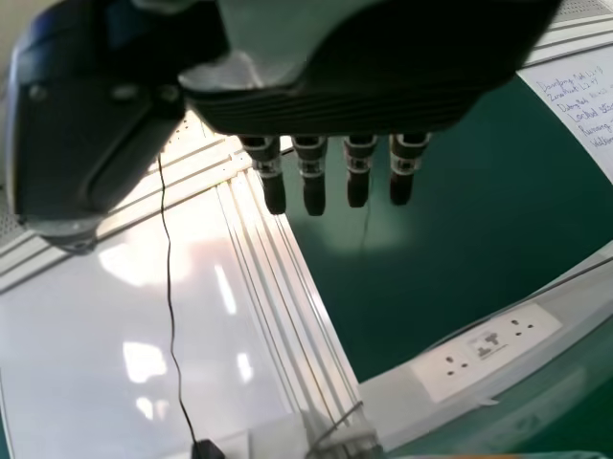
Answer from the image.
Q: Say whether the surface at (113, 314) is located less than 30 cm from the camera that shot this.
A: nope
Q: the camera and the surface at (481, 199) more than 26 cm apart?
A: yep
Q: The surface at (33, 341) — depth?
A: 61.8 cm
